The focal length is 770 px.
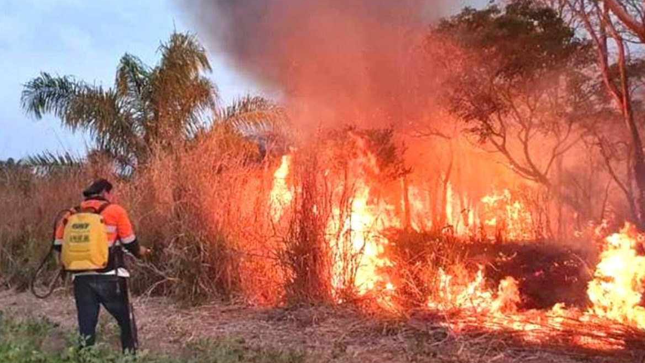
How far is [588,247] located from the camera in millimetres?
12545

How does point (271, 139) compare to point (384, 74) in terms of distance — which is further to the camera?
point (384, 74)

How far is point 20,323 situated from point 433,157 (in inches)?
639

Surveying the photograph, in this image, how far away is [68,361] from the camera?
542 centimetres

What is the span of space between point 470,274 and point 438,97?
11.0 metres

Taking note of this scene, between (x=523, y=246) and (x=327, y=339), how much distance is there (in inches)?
251

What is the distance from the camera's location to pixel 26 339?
636cm

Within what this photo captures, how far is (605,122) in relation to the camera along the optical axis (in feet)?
58.9

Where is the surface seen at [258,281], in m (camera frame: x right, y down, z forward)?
(-0.73, 1.14, 8.74)

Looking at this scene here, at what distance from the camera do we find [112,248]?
5.93 metres

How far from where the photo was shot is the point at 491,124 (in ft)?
61.0

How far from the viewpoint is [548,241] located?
43.3 feet

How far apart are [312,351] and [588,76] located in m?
13.5

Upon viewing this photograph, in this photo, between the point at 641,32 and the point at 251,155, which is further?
the point at 641,32

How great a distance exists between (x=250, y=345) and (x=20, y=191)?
6.94 metres

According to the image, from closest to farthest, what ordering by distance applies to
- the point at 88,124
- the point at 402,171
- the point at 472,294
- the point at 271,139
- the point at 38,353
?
the point at 38,353 < the point at 472,294 < the point at 271,139 < the point at 88,124 < the point at 402,171

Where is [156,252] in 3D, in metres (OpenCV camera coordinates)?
(-2.03, 0.87, 9.40)

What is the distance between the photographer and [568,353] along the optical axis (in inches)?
243

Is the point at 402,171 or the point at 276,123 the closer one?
the point at 276,123

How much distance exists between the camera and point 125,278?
607 centimetres

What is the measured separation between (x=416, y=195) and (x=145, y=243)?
10466 mm

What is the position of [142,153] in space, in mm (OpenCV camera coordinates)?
(-3430, -532, 14642)

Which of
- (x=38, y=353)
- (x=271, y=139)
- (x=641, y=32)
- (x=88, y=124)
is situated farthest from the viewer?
(x=88, y=124)
